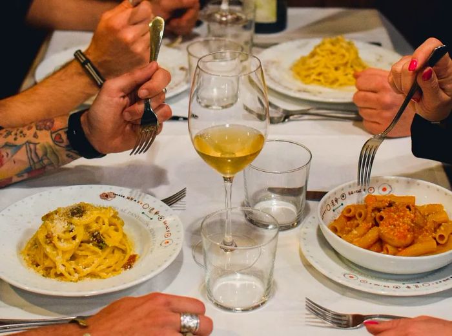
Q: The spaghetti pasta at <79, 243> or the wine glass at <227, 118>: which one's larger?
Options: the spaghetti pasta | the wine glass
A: the wine glass
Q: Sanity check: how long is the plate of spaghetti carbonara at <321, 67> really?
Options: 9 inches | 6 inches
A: 9 inches
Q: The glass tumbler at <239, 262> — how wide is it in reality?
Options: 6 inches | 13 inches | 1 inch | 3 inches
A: 3 inches
